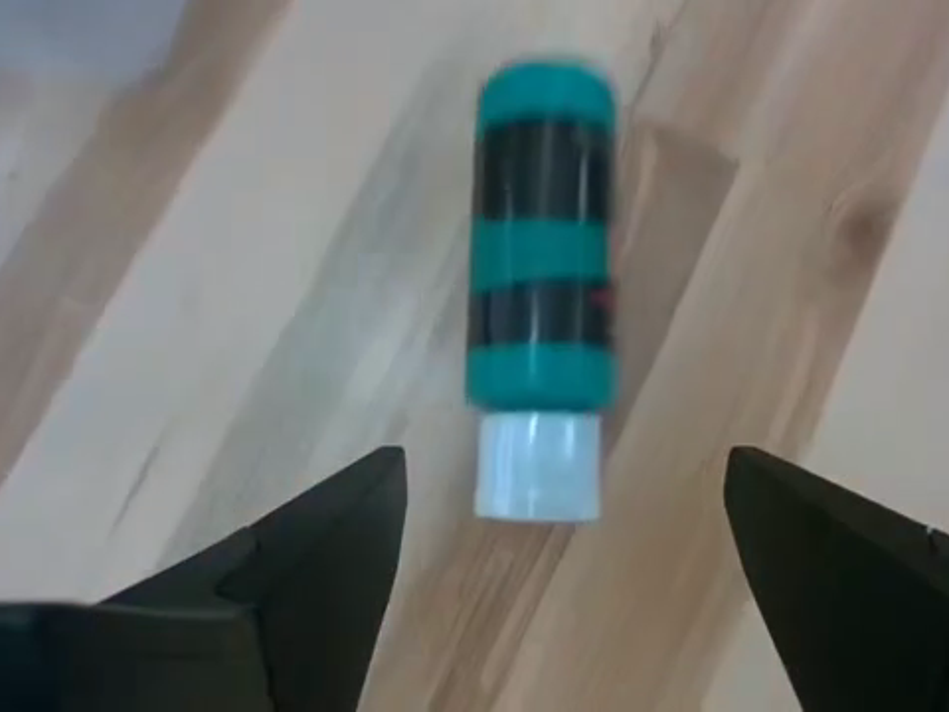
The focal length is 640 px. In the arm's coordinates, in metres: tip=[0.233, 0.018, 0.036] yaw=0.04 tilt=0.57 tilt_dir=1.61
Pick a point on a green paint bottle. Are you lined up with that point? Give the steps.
Green paint bottle: at (542, 337)
Spot straight below the gripper: (570, 478)
Offset right in the image ≈ -0.006 m
Offset up in the image ≈ 0.027 m
Image right, in the arm's axes = (cos(yaw), sin(yaw)) = (cos(0.04), sin(0.04)) = (0.999, 0.040)
Image up, in the arm's axes = (-sin(yaw), cos(yaw)) = (-0.040, 0.999)
Move = offset right × image right + offset up × image up = -0.006 × (0.999, 0.040) + 0.027 × (-0.040, 0.999) = (-0.007, 0.027) m
Target = tip + move = (0.233, 0.018) + (-0.007, 0.027) = (0.226, 0.045) m
Distance to move = √((-0.007)² + 0.027²) = 0.028 m
Lined up (within 0.02 m)? 0.028 ≥ 0.02, so no
